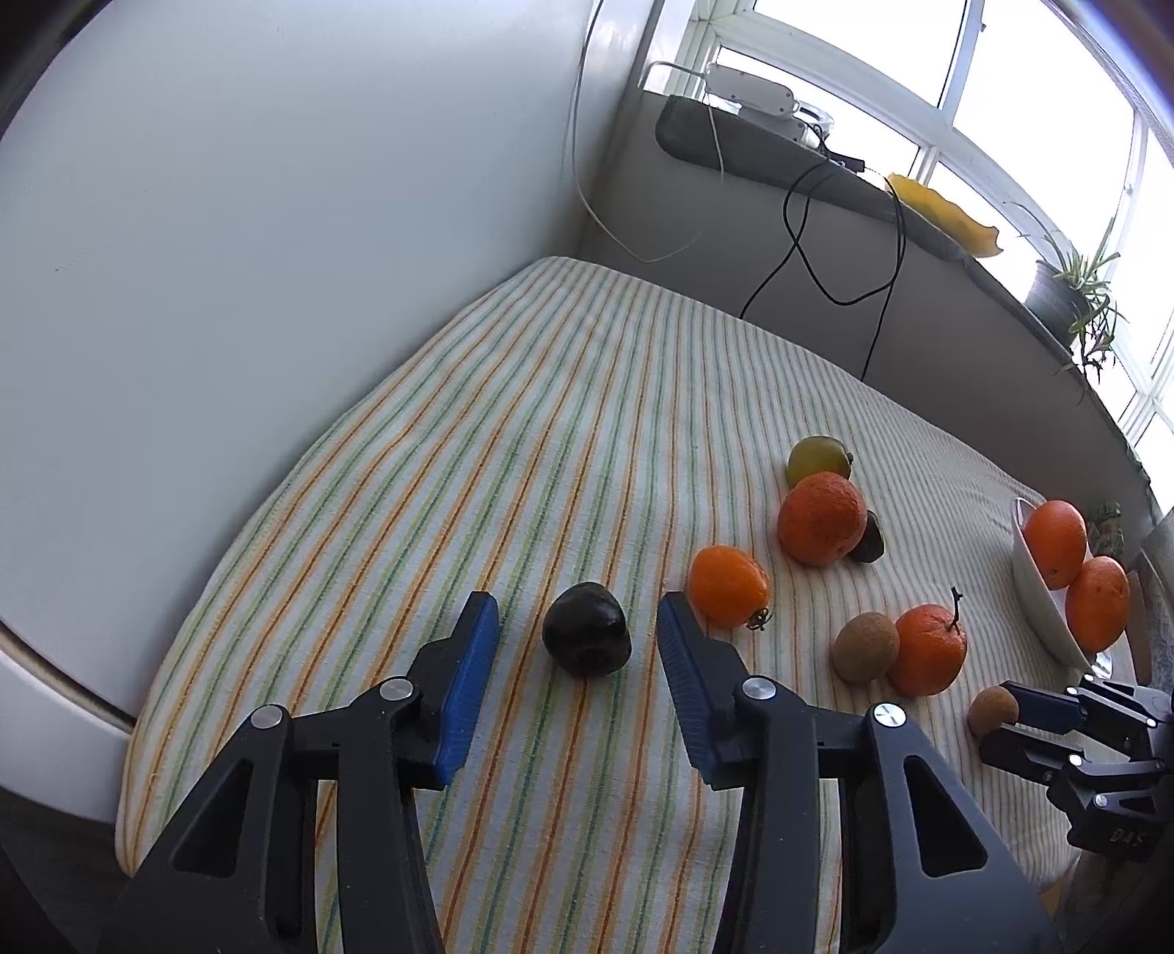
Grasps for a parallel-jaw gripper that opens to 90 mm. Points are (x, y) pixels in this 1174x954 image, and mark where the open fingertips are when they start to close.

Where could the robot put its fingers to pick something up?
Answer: [[765, 486], [860, 578]]

